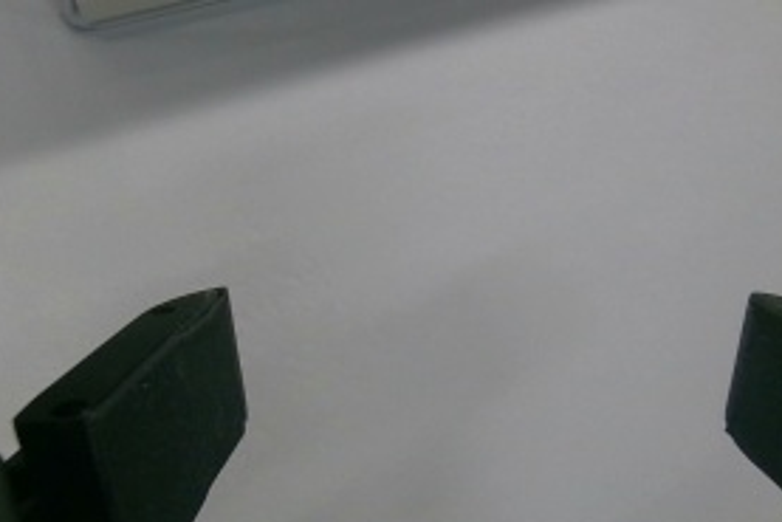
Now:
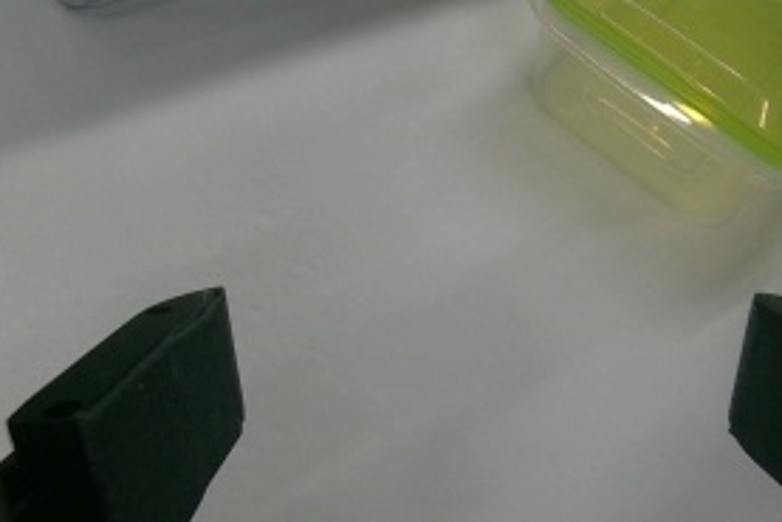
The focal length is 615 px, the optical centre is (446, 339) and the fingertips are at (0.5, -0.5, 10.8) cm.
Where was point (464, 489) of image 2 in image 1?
[453, 492]
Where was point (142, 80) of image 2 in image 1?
[144, 99]
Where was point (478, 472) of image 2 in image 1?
[467, 475]
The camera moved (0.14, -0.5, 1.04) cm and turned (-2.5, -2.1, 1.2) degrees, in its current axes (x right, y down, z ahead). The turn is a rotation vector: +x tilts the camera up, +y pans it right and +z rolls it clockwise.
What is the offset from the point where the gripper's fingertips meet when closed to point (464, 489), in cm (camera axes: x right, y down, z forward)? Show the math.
Same point in image 1: (453, 492)
Lens distortion: small
Corrected for the turn = (453, 492) rotated by (2.5, 2.1, -1.2) degrees = (478, 464)
Disparity in y = 464 - 489 = -25 px
Pixels from centre = 464 - 339 = 125 px
Depth = (focal length · move down - pixels from centre · move ahead) / disparity = (615 · (-0.5) - 125 · 1.04) / (-25) = (-307.5 - 130) / (-25) = -437.5 / (-25) = 17.5 cm
Right of the camera = (x - centre x) · depth / focal length = (464 - 446) · 17.5 / 615 = 0.5 cm
Down from the camera = (y - centre y) · depth / focal length = (489 - 339) · 17.5 / 615 = 4.3 cm
From the fingertips = (right, down, depth) - fingertips = (0.5, 4.3, 17.5) - (0.5, -0.5, 10.8) = (0.0, 4.8, 6.7) cm
Between the fingers? no
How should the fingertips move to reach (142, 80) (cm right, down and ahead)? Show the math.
Same point in image 1: (144, 99)
Lens distortion: small
Corrected for the turn = (144, 99) rotated by (2.5, 2.1, -1.2) degrees = (161, 78)
Disparity in x = 161 - 142 = 19 px
Pixels from centre = 161 - 446 = -285 px
Depth = (focal length · move right - pixels from centre · move ahead) / disparity = (615 · 0.14 - (-285) · 1.04) / 19 = (86.1 - (-296.4)) / 19 = 382.5 / 19 = 20.1 cm
Right of the camera = (x - centre x) · depth / focal length = (142 - 446) · 20.1 / 615 = -9.9 cm
Down from the camera = (y - centre y) · depth / focal length = (80 - 339) · 20.1 / 615 = -8.5 cm
From the fingertips = (right, down, depth) - fingertips = (-9.9, -8.5, 20.1) - (0.5, -0.5, 10.8) = (-10.4, -8.0, 9.3) cm
Between the fingers? no
